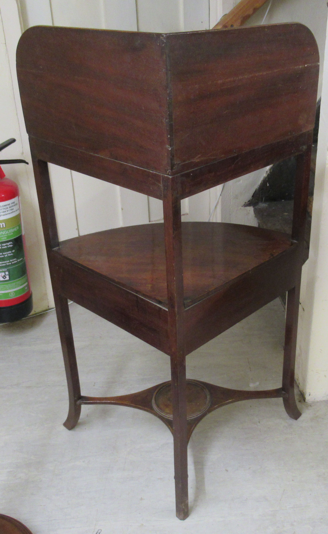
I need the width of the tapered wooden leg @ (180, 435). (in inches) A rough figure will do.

1

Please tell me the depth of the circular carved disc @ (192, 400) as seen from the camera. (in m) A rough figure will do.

1.96

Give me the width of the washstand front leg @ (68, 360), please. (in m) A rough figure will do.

0.03

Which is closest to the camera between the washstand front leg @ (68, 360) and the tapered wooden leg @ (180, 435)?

tapered wooden leg

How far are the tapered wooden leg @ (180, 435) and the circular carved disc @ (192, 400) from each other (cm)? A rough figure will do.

28

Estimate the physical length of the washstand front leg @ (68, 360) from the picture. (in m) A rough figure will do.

0.33

